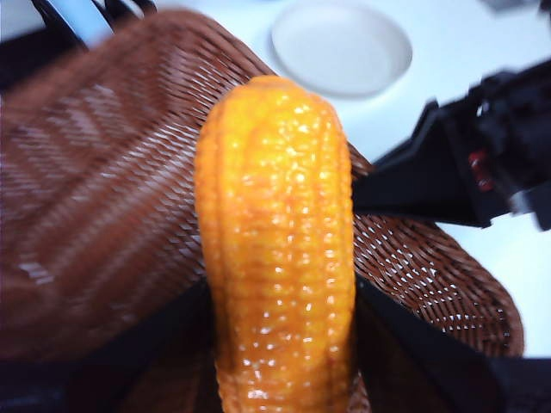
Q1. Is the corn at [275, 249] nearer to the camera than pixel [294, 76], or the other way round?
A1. corn at [275, 249]

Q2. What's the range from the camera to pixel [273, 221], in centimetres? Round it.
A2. 10

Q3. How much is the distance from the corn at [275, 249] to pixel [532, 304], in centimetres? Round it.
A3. 40

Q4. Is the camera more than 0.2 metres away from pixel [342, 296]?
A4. No.

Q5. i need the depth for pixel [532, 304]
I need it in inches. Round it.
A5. 16

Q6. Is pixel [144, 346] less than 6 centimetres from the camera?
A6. No.

